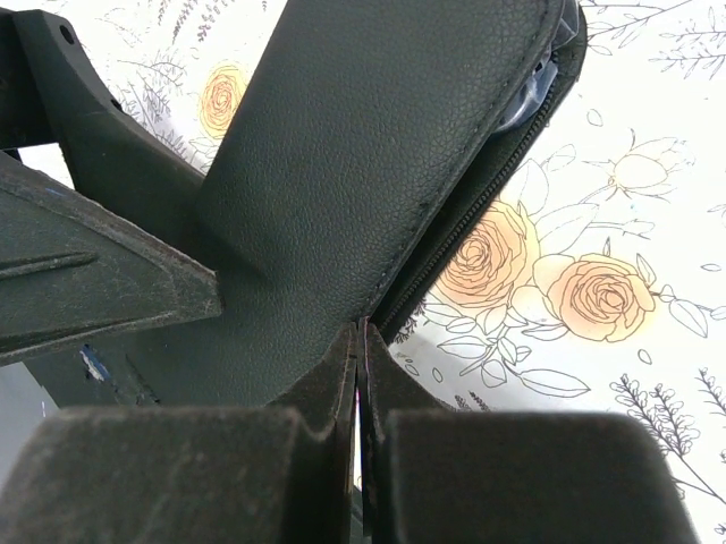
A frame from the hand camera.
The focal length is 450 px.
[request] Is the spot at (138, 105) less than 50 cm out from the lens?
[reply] yes
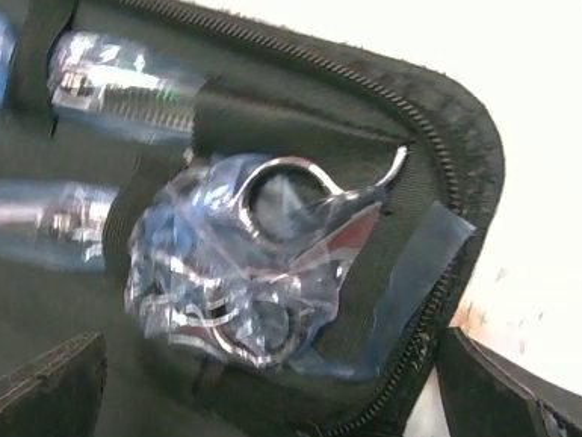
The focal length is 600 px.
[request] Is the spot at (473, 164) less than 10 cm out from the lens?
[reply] no
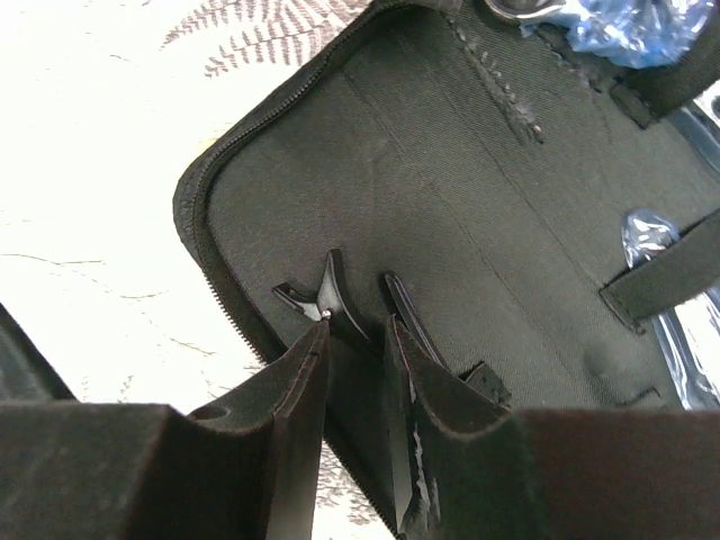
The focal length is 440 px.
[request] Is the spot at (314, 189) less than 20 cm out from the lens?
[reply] yes
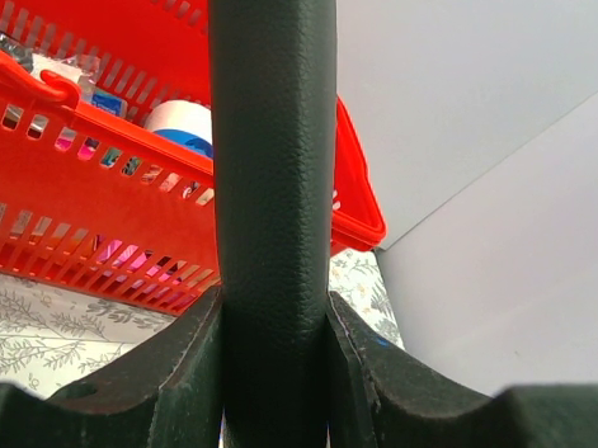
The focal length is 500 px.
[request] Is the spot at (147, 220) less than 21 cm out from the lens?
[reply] no
